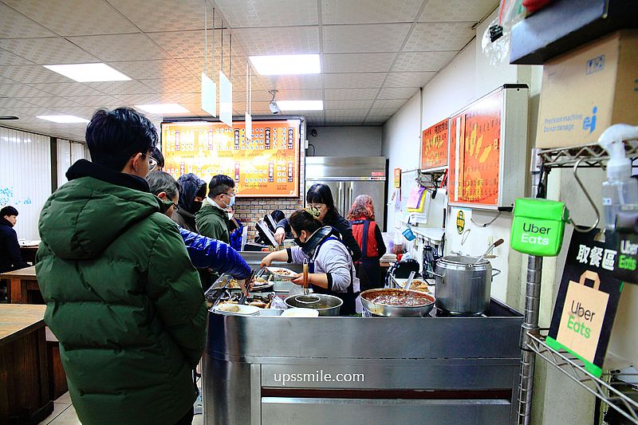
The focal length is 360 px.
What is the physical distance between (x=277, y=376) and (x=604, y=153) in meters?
1.58

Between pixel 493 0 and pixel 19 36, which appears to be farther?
pixel 19 36

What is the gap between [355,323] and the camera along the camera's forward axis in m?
1.71

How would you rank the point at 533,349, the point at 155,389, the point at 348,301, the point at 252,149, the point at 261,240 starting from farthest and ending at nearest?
1. the point at 252,149
2. the point at 261,240
3. the point at 348,301
4. the point at 155,389
5. the point at 533,349

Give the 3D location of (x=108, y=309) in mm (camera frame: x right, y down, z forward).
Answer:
(-691, 320, 1176)

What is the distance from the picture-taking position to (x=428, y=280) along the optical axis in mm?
3232

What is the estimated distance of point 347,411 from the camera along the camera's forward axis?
174 centimetres

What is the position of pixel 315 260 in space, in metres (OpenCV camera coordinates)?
(-0.02, 0.32, 2.42)

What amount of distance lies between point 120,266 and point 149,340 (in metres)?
0.28

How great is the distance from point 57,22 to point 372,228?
3498mm

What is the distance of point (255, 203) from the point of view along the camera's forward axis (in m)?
6.63

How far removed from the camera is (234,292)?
7.66 feet

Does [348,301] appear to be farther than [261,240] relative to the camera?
No

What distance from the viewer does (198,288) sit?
4.30 feet

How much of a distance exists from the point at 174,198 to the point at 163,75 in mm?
2405

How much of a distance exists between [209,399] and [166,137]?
5.44 m

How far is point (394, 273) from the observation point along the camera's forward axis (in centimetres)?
388

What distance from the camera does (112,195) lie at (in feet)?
3.80

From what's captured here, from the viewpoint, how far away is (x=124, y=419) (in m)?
1.25

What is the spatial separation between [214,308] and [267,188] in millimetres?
4497

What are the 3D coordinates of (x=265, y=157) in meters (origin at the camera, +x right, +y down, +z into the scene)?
(-0.92, -0.96, 6.22)

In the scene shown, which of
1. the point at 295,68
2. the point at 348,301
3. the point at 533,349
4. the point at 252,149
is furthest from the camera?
the point at 252,149

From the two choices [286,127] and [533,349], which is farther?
[286,127]
